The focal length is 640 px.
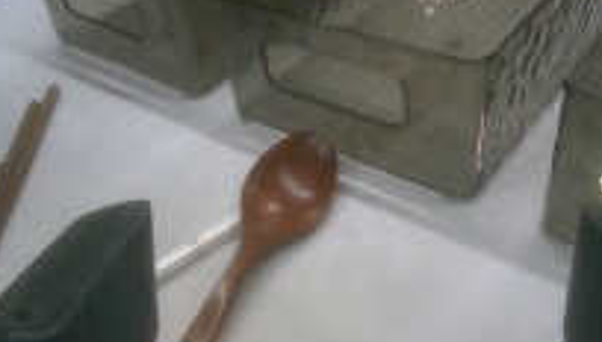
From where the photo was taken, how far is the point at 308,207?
0.961ft

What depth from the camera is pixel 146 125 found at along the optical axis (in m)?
0.382

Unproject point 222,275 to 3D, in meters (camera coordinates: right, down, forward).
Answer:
(-0.033, 0.045, 0.273)

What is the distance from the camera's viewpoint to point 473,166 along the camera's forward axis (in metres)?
0.291

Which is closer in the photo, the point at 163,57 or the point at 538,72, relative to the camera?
the point at 538,72

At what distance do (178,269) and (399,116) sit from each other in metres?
0.126

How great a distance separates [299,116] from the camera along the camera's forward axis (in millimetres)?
339

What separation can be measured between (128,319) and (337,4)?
37.6cm

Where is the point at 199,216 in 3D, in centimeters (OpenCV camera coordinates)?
(-5.0, 2.3, 31.6)

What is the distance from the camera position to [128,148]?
365 millimetres

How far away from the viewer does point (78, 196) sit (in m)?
0.338

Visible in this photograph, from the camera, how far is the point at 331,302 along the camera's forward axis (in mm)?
267

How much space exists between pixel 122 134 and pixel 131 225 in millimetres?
306

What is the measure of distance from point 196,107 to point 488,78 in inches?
7.49

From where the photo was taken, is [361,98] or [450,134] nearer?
[450,134]

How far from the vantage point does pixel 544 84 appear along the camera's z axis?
330 millimetres

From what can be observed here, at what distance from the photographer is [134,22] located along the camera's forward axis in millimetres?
392

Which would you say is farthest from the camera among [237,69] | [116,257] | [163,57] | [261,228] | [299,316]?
[163,57]

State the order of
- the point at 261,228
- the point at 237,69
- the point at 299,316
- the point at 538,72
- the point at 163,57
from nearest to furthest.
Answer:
the point at 299,316, the point at 261,228, the point at 538,72, the point at 237,69, the point at 163,57

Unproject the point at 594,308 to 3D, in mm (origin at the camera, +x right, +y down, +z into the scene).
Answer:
(42, 19, 90)

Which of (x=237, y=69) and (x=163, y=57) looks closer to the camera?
(x=237, y=69)

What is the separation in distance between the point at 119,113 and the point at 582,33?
0.271 meters

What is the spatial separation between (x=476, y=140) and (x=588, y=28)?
0.438 ft
